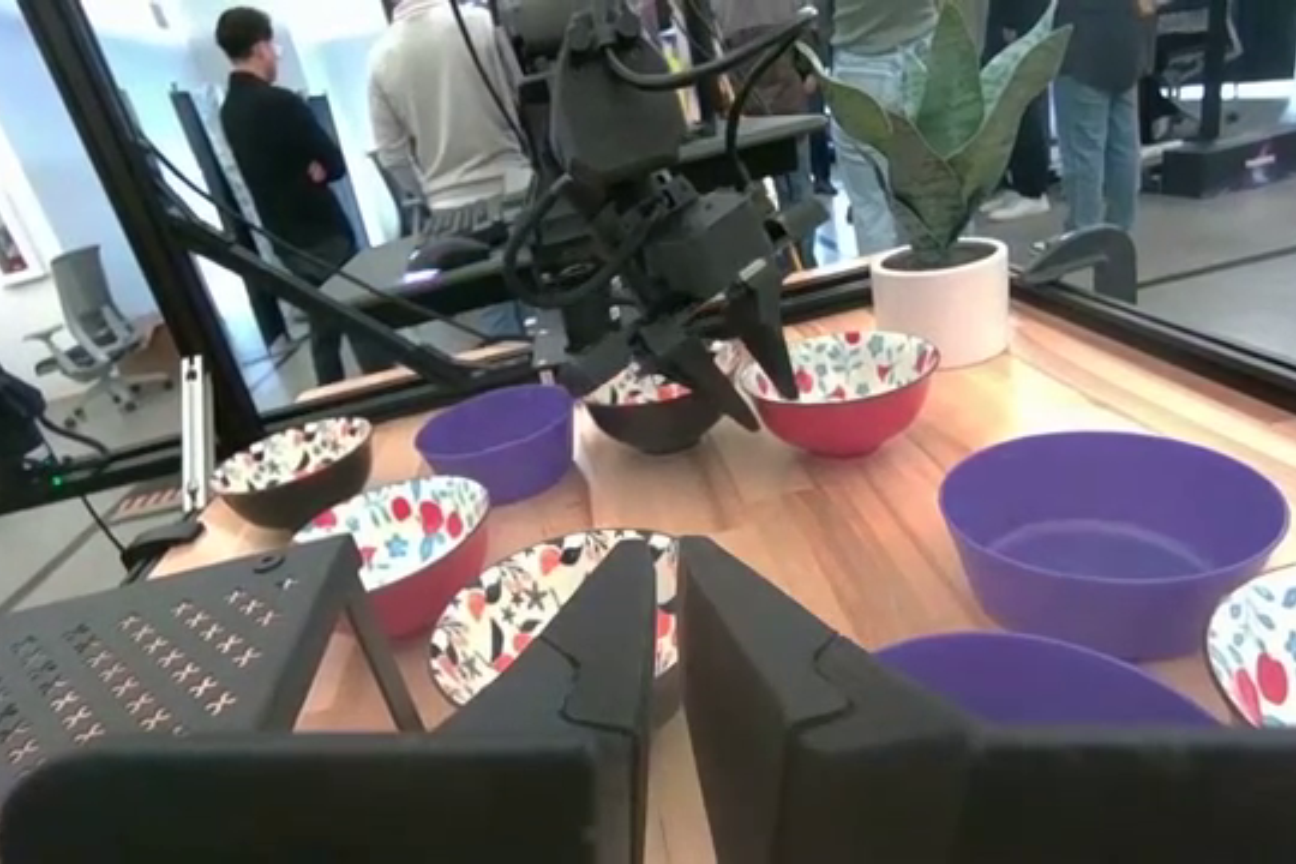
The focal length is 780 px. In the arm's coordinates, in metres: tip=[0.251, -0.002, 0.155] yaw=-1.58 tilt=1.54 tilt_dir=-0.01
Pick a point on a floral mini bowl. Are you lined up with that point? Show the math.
Floral mini bowl: at (1285, 627)
Where the gripper would land, going straight down: below the picture
Gap right in the picture ≈ 0.178 m
Gap up in the picture ≈ 0.101 m
Picture right, in the arm's axes = (cos(yaw), sin(yaw)) = (cos(-1.58), sin(-1.58)) = (-0.009, -1.000)
Picture up, in the arm's axes = (-sin(yaw), cos(yaw)) = (1.000, -0.009)
Move = gap right × picture right + gap up × picture up = 0.178 × (-0.009, -1.000) + 0.101 × (1.000, -0.009) = (0.099, -0.179) m
Target = tip + move = (0.251, -0.002) + (0.099, -0.179) = (0.350, -0.181) m
Distance to move = √(0.099² + (-0.179)²) = 0.205 m
Lined up (within 0.02 m)? 0.205 ≥ 0.02, so no
